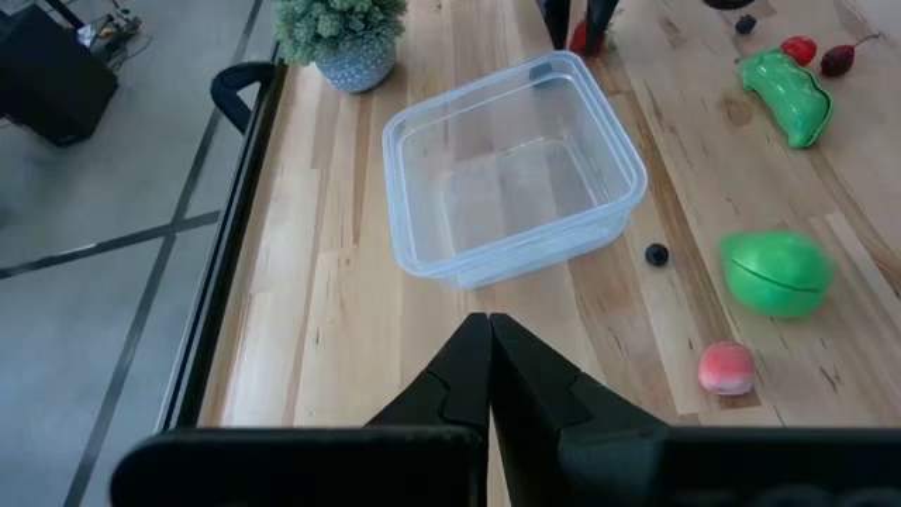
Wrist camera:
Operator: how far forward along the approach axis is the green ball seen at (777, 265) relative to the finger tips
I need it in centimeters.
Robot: 13.1 cm
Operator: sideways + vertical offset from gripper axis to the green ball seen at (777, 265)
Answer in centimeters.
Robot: 16.3 cm to the right; 3.1 cm down
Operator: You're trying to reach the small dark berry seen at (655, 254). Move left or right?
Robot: right
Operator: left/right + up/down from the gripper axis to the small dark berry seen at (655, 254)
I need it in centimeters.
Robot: 12.5 cm to the right; 4.7 cm down
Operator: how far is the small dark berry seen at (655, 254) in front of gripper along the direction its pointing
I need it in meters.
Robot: 0.193 m
